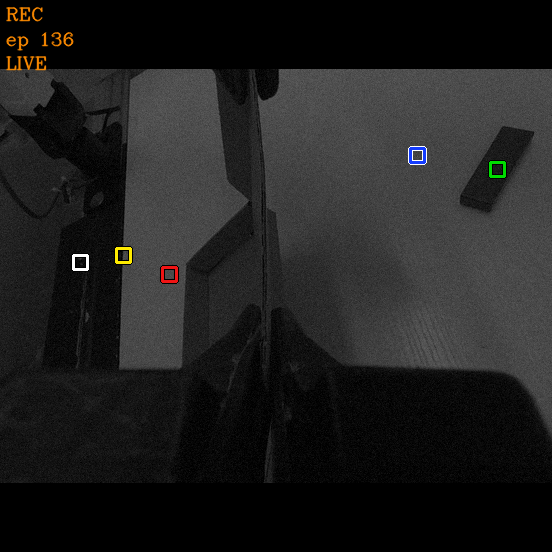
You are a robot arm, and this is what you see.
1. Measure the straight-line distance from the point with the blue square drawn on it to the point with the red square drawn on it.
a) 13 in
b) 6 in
a
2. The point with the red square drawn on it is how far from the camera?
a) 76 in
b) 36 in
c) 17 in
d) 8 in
c
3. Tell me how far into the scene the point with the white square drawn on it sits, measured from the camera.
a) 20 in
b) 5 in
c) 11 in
a
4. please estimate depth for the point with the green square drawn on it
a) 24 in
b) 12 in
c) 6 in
b
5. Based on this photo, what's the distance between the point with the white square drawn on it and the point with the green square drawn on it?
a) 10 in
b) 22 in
b
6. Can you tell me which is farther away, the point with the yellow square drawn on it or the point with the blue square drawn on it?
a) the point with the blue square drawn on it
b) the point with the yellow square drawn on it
b
